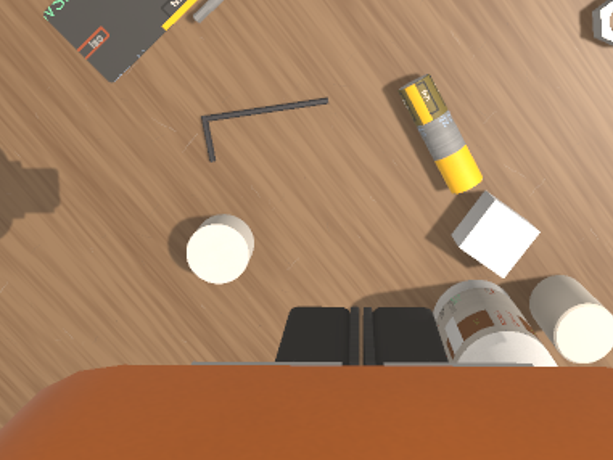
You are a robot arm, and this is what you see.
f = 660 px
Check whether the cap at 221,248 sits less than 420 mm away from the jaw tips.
yep

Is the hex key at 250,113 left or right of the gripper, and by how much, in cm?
left: 6.4 cm

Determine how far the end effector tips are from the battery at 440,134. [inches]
~9.7 in

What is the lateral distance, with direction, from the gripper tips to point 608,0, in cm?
right: 14.5 cm

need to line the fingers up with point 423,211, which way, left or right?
right

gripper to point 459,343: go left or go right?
right

